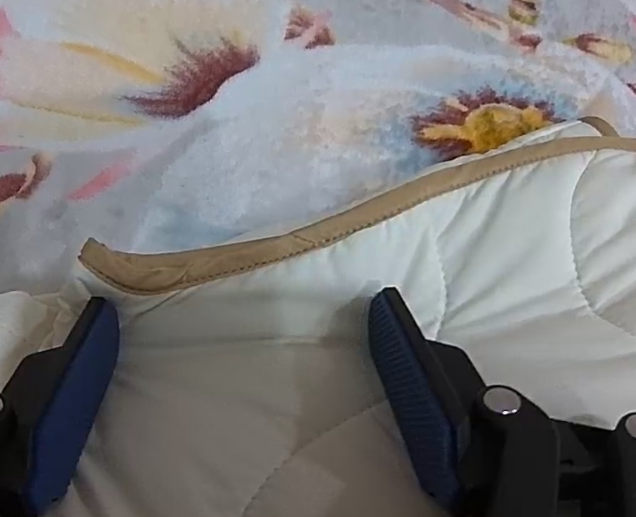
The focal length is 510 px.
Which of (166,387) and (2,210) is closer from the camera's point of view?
(166,387)

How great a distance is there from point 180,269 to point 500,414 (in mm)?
82

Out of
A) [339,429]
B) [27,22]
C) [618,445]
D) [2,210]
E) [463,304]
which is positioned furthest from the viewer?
[27,22]

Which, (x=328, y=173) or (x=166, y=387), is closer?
(x=166, y=387)

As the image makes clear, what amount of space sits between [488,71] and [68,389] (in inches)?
7.91

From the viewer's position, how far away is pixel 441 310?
0.430 feet

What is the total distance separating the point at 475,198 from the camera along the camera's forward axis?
137mm

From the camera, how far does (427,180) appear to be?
0.445 ft

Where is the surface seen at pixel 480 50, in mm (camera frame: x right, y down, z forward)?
(77, -90, 211)

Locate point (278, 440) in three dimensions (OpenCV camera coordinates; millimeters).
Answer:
(-8, 41, 110)

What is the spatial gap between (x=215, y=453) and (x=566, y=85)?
206 millimetres

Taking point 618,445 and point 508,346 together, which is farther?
point 508,346

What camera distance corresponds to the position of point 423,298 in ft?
0.432

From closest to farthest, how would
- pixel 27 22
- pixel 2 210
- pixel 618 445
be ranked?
pixel 618 445 < pixel 2 210 < pixel 27 22

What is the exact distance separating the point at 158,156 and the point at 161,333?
0.259ft

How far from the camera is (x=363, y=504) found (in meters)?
0.098

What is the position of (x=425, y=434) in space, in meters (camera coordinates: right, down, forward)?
(0.020, 0.032, 0.087)

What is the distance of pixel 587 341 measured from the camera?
125 millimetres

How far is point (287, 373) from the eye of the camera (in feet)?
0.399

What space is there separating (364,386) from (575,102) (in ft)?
0.538

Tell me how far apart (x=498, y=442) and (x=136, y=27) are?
0.215 m

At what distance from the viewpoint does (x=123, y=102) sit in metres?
0.188

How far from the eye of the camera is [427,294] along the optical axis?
0.132m
